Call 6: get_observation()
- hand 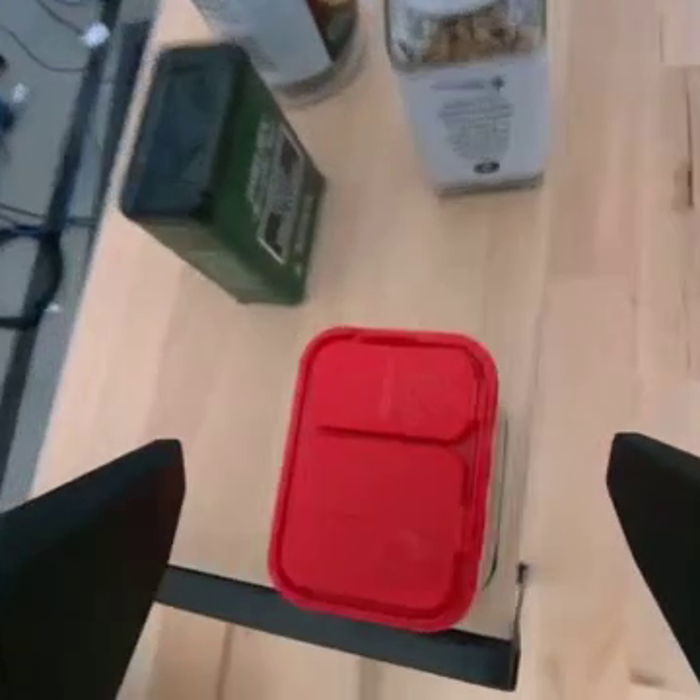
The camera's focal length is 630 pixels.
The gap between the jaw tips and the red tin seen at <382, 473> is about 3.2 cm.
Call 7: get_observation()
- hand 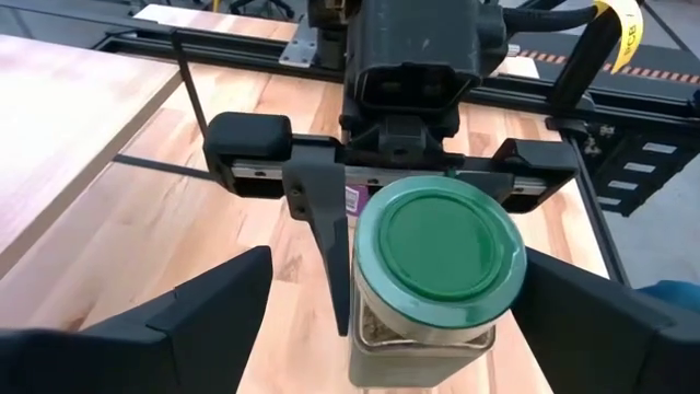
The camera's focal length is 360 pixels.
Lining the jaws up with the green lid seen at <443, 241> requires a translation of 1.3 cm to the right and 1.4 cm up.
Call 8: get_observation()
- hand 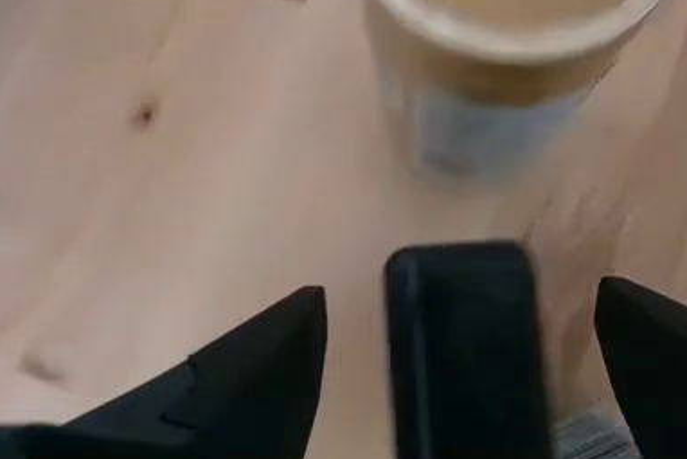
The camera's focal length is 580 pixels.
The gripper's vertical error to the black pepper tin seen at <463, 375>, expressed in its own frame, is 1.4 cm down.
